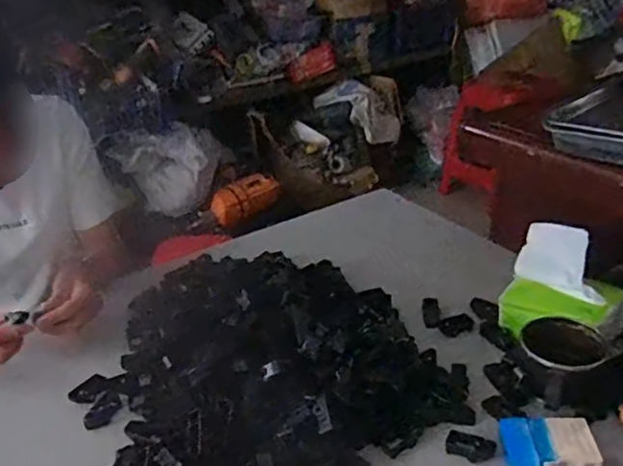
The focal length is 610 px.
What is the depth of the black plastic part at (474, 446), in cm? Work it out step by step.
Opposite edges: (445, 438), (496, 454)
Physical size ≈ 5.7 cm
Apparent size = √((496 − 445)² + (454 − 438)²) = 53 px
Depth = focal length × physical size ÷ apparent size = 610 × 5.7 ÷ 53 = 65.6 cm
